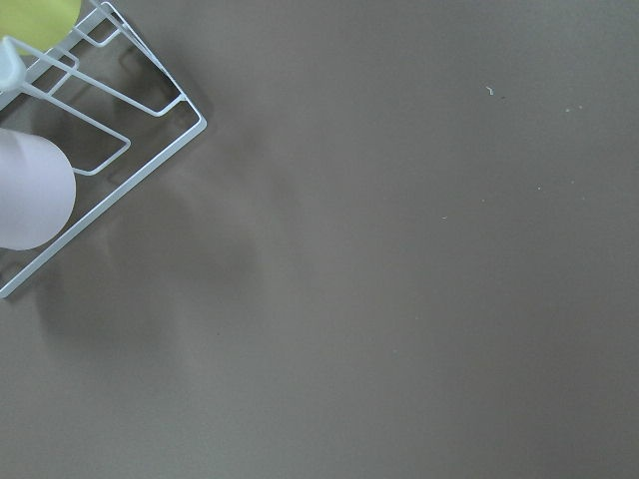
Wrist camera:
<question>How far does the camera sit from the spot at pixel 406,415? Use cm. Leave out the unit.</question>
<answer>35.9</answer>
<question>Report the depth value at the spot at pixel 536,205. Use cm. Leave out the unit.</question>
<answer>35.8</answer>
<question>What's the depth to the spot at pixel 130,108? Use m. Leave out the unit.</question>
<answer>0.387</answer>
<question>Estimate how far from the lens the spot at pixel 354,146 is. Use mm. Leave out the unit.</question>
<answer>372</answer>
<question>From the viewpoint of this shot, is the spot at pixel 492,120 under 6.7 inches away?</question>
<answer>no</answer>
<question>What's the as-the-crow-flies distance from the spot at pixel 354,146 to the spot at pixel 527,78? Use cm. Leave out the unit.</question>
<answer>14.4</answer>
